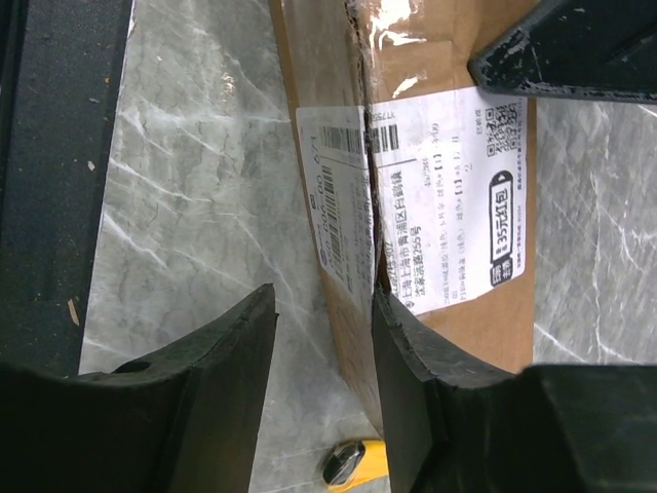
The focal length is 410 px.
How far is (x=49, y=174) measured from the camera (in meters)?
0.147

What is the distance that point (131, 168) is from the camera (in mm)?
157

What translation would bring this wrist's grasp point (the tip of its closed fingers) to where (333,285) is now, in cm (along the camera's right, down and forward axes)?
(0.4, 0.1, 4.0)

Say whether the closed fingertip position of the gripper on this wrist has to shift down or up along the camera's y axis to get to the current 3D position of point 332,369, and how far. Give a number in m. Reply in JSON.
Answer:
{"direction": "down", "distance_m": 0.052}

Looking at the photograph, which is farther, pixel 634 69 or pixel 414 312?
pixel 414 312

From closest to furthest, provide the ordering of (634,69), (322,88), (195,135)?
(634,69) → (322,88) → (195,135)

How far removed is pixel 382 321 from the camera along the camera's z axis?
0.111 meters

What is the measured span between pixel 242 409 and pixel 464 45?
11.9cm

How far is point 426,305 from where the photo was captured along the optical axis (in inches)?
5.63

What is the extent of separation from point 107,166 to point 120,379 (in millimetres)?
118

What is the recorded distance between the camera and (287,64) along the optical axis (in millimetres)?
163

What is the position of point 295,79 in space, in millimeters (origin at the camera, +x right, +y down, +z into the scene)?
(-16, -65, 160)

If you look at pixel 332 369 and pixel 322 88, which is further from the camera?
pixel 332 369

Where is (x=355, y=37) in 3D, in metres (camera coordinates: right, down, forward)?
(0.005, -0.057, 0.111)

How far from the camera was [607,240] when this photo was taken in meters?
0.324

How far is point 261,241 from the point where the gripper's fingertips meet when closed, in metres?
0.054

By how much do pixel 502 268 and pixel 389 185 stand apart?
60 mm

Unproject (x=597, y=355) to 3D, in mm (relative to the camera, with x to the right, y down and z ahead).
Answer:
(240, 102, 366)

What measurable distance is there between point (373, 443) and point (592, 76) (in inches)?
8.68

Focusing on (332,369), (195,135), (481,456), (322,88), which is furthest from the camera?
(332,369)

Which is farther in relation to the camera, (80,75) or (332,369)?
(332,369)

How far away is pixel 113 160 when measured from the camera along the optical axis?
15.4 cm

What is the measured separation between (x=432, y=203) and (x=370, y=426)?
0.177 meters

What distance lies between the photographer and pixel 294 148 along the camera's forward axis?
18.5 centimetres

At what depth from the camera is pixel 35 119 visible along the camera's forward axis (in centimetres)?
14.2

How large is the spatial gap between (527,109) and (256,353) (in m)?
0.120

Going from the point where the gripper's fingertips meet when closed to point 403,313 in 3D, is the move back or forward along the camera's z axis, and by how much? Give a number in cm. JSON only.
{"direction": "back", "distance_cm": 3.8}
